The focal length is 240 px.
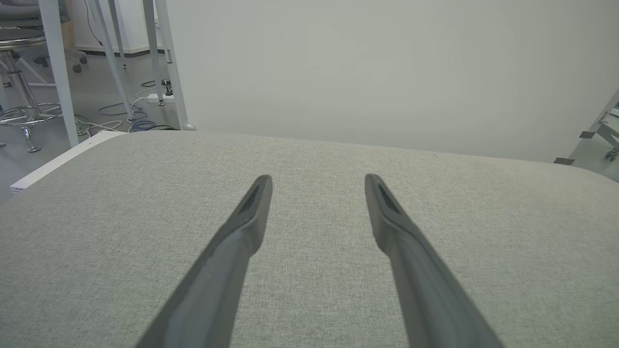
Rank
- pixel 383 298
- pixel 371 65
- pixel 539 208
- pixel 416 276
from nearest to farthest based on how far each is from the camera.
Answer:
pixel 416 276
pixel 383 298
pixel 539 208
pixel 371 65

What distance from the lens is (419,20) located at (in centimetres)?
52.9

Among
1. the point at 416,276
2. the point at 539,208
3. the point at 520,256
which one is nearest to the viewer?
the point at 416,276

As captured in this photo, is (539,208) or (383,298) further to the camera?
(539,208)

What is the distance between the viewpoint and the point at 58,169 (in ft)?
1.11

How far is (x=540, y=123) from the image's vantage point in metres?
0.64

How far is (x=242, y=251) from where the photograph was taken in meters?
0.07

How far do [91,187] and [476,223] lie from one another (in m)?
0.50

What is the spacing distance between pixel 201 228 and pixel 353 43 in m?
0.53

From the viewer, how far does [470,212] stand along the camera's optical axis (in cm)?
30.6

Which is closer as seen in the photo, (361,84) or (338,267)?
(338,267)

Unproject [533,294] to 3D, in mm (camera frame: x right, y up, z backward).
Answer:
(218, -126, -217)

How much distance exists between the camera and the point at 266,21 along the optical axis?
22.03 inches

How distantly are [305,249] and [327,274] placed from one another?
0.03m

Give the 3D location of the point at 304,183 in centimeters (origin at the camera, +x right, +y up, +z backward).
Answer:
(-0.7, -2.5, -33.0)

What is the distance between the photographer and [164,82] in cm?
174.0

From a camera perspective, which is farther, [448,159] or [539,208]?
[448,159]

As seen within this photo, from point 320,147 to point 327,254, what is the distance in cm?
23.6

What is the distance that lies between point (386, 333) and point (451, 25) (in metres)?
0.63

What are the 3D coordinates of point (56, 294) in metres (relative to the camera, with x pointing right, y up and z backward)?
(-0.211, -0.108, -0.183)

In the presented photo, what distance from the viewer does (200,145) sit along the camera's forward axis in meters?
0.41

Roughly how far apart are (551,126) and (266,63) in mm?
812

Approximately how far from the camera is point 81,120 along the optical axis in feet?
4.17
